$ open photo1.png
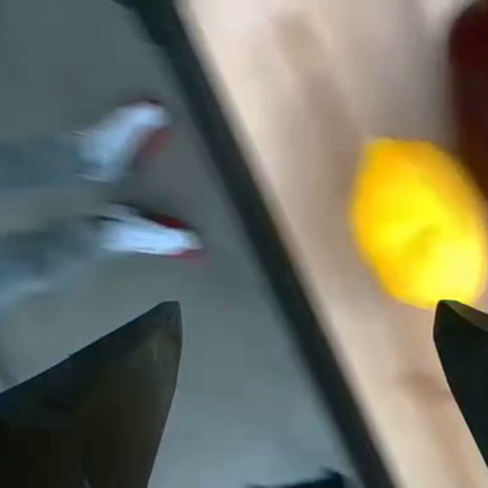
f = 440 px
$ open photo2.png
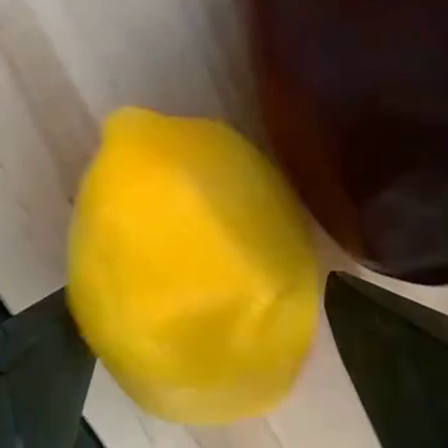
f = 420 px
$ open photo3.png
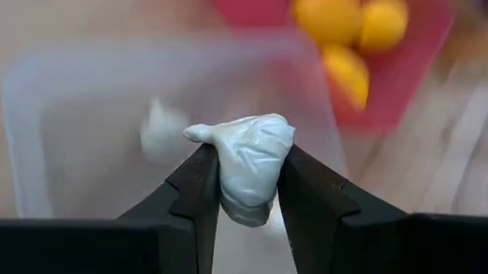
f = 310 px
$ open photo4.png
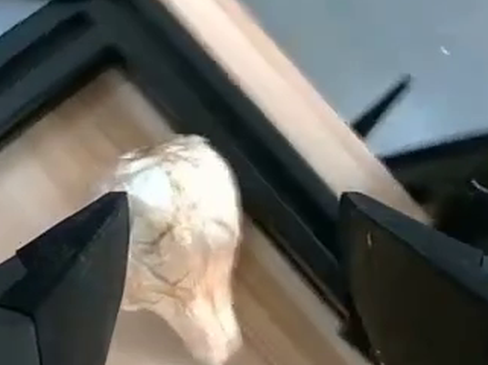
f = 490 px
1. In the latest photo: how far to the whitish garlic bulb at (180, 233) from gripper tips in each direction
0.5 inches to the left, 0.4 inches down and 0.3 inches forward, gripper frame.
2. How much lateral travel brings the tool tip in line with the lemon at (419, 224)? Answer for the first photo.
My estimate is 1.5 inches to the right.
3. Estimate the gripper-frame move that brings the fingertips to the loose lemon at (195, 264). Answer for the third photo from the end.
The fingertips need to go 0.3 inches to the left, 0.8 inches up and 1.1 inches back.
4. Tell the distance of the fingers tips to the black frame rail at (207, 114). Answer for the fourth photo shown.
roughly 1.9 inches
